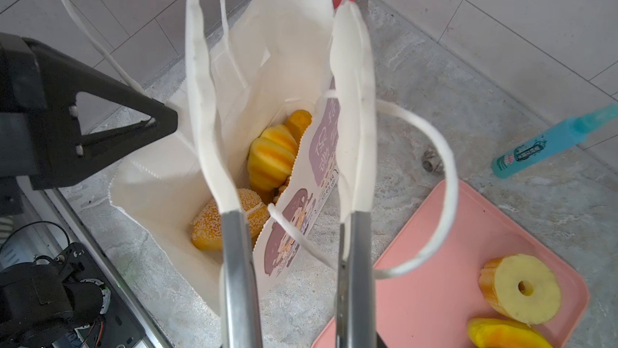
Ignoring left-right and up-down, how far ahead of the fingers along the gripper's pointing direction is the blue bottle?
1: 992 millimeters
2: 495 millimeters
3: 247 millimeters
3

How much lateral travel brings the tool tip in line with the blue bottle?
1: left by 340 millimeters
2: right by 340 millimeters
2

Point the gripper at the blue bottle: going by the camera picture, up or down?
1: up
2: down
1

